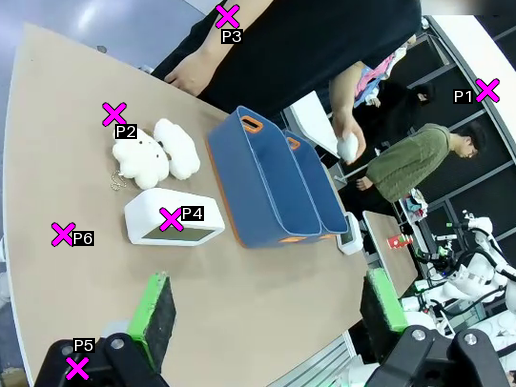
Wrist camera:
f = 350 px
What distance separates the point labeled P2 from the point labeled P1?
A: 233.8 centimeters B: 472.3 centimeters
B
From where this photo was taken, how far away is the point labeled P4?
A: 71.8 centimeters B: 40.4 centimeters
B
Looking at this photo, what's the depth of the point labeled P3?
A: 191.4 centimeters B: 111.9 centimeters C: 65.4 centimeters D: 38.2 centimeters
C
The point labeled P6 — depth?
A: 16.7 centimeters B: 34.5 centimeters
B
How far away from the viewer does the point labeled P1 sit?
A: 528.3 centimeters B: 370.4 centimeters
B
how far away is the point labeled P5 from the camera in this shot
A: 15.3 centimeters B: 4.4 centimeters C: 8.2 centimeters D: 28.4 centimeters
C
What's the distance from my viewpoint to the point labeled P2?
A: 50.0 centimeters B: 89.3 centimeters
A
